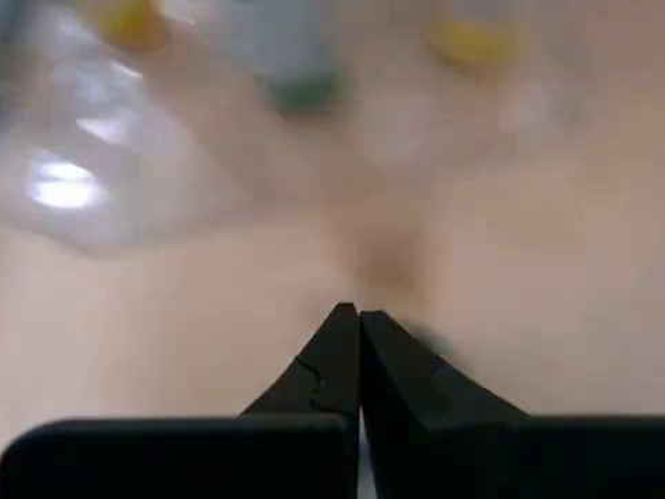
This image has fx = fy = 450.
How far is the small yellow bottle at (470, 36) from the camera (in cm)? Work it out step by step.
Actual size ≈ 3.4 cm
Edges: (431, 36), (518, 36)
Size in pixels = 518 − 431 = 87 px
Depth = focal length × actual size ÷ size in pixels = 450 × 3.4 ÷ 87 = 17.6 cm
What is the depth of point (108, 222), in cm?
20.0
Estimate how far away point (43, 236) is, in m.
0.208
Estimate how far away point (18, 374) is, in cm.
18.5
